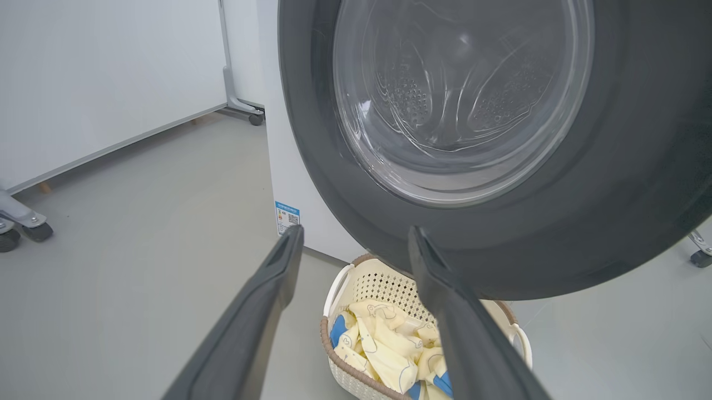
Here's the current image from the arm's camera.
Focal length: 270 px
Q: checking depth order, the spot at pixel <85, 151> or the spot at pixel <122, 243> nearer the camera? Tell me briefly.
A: The spot at pixel <122, 243>, it seems.
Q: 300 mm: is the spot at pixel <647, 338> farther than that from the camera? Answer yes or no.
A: yes
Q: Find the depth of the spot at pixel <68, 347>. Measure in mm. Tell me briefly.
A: I'd estimate 464 mm.
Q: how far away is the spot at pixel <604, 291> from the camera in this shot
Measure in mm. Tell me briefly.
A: It's roughly 683 mm from the lens.
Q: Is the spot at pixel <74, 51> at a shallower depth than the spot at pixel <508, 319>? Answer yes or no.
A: no
